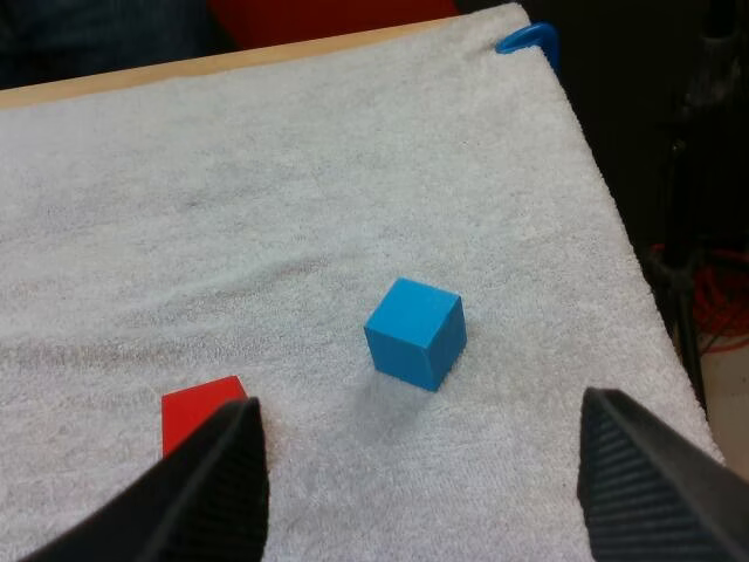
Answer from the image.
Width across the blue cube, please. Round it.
Approximately 6 cm
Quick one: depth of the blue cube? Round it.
Approximately 37 cm
